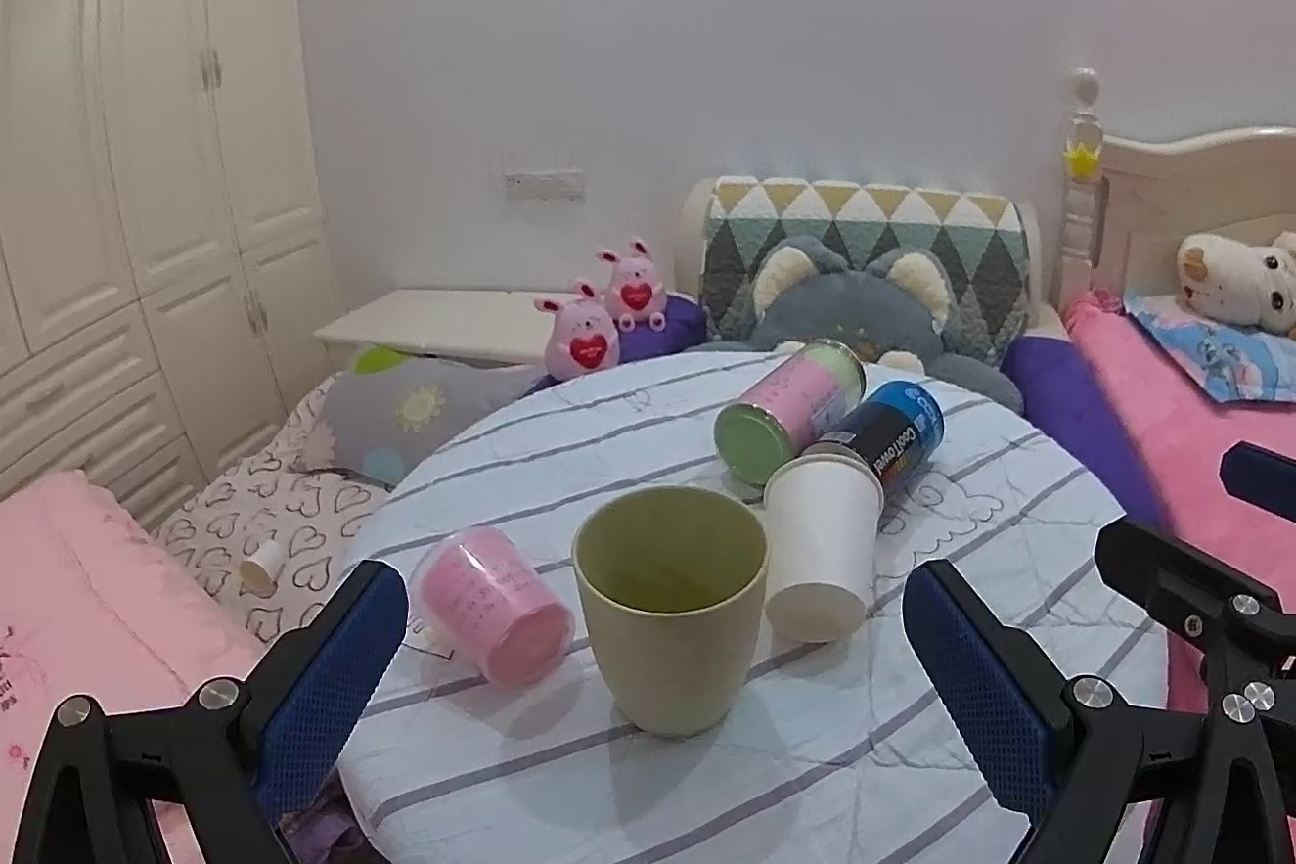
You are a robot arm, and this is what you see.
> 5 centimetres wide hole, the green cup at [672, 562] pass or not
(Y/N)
N
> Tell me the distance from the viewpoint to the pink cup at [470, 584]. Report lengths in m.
Somewhere near 0.273 metres.
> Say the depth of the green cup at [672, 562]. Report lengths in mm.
It's roughly 267 millimetres from the lens.
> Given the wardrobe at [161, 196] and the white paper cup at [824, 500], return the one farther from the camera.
The wardrobe is further away.
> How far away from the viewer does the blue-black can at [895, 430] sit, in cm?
It's roughly 36.9 centimetres from the lens.
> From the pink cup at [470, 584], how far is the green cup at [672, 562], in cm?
About 9.8 centimetres apart.
